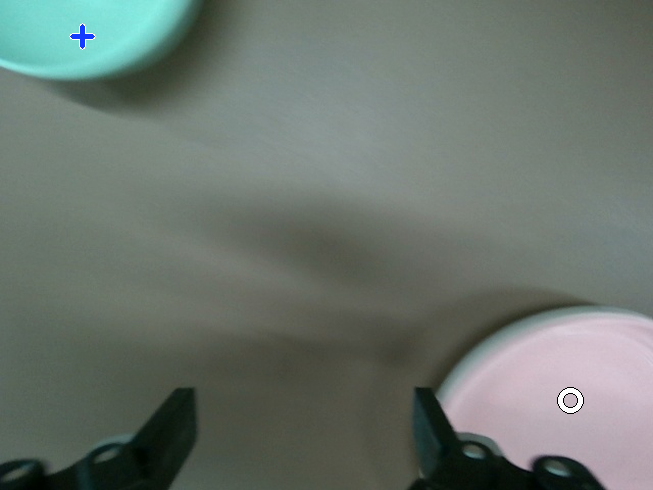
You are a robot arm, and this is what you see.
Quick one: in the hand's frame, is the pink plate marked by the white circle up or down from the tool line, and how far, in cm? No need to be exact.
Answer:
5 down
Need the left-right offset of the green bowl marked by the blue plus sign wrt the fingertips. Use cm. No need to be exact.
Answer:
12 to the left
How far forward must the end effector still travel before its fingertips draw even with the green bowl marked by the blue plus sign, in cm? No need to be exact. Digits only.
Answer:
6
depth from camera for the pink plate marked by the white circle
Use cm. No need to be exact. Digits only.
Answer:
26
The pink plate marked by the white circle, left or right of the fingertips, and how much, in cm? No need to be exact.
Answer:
17 to the right
